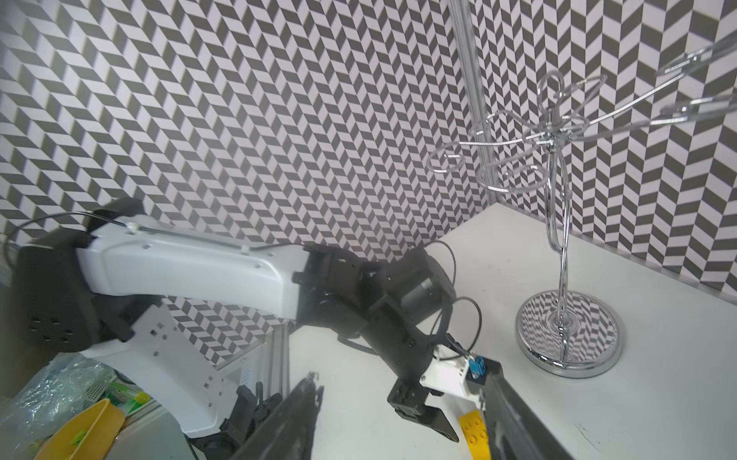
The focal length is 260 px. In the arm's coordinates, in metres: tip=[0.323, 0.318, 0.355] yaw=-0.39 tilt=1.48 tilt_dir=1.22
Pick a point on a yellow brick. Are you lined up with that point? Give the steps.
Yellow brick: at (475, 433)
Spot straight below the gripper: below the picture
Gap right in the picture ≈ 0.005 m
Gap up in the picture ≈ 0.108 m
Picture right, in the arm's axes = (cos(yaw), sin(yaw)) = (cos(-0.39), sin(-0.39)) = (0.925, -0.380)
Picture up, in the arm's axes = (-sin(yaw), cos(yaw)) = (0.380, 0.925)
Move = gap right * picture right + gap up * picture up = 0.005 * (0.925, -0.380) + 0.108 * (0.380, 0.925) = (0.046, 0.098) m
Target = tip + move = (0.323, 0.318) + (0.046, 0.098) = (0.369, 0.416) m
Length of the move = sqrt(0.046^2 + 0.098^2) = 0.108 m
Lined up (within 0.02 m)? 0.108 >= 0.02, so no
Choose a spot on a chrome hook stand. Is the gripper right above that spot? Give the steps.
Chrome hook stand: at (566, 334)
Spot straight below the gripper: below the picture
Gap right in the picture ≈ 0.170 m
Gap up in the picture ≈ 0.201 m
Picture right, in the arm's axes = (cos(yaw), sin(yaw)) = (cos(-0.39), sin(-0.39)) = (0.925, -0.380)
Picture up, in the arm's axes = (-sin(yaw), cos(yaw)) = (0.380, 0.925)
Move = gap right * picture right + gap up * picture up = 0.170 * (0.925, -0.380) + 0.201 * (0.380, 0.925) = (0.234, 0.121) m
Target = tip + move = (0.323, 0.318) + (0.234, 0.121) = (0.557, 0.439) m
Length of the move = sqrt(0.234^2 + 0.121^2) = 0.263 m
Lined up (within 0.02 m)? 0.263 >= 0.02, so no
